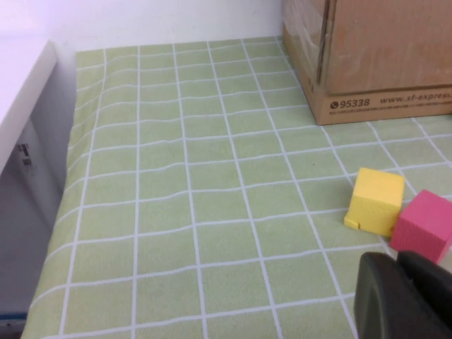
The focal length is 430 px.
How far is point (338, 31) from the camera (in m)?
0.394
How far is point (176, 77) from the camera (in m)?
0.569
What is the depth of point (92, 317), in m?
0.310
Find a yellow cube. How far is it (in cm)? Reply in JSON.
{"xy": [376, 204], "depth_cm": 33.8}
